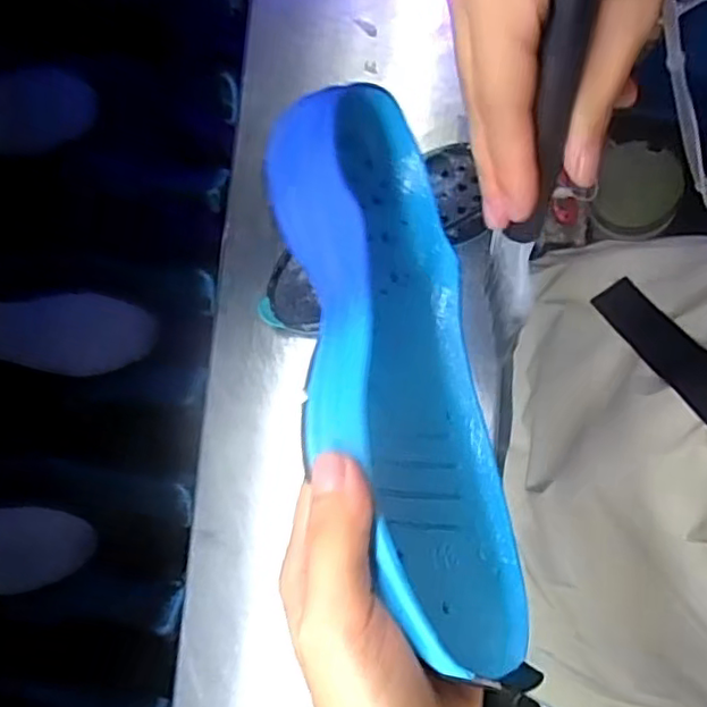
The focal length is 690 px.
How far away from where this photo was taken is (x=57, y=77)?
596 millimetres

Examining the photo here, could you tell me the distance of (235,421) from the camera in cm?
55.7

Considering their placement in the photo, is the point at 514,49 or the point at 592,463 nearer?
the point at 514,49

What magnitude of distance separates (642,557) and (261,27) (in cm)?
51.2

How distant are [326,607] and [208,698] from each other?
1.293 feet

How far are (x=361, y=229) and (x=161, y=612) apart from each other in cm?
45.9

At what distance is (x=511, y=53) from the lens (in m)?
0.195

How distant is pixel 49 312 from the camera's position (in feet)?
2.012

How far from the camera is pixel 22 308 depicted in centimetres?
61.0

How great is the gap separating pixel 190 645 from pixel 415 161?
0.411 metres

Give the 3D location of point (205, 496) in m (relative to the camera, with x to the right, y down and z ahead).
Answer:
(-0.116, 0.115, 0.553)

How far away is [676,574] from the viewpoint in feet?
1.205

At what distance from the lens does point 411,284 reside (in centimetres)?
30.2

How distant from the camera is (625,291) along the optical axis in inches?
19.51

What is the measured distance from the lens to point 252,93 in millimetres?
597

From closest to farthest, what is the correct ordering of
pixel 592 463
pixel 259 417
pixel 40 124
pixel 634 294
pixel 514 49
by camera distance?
pixel 514 49
pixel 592 463
pixel 634 294
pixel 259 417
pixel 40 124

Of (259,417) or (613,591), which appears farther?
(259,417)

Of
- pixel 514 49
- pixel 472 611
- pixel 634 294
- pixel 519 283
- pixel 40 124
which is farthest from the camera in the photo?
pixel 40 124

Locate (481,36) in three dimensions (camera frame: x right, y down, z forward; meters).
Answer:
(0.037, -0.089, 0.195)

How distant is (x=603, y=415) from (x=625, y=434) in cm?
3.3

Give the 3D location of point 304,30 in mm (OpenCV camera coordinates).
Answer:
(-39, -274, 597)

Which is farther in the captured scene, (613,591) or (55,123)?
(55,123)

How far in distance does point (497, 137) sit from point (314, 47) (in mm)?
427
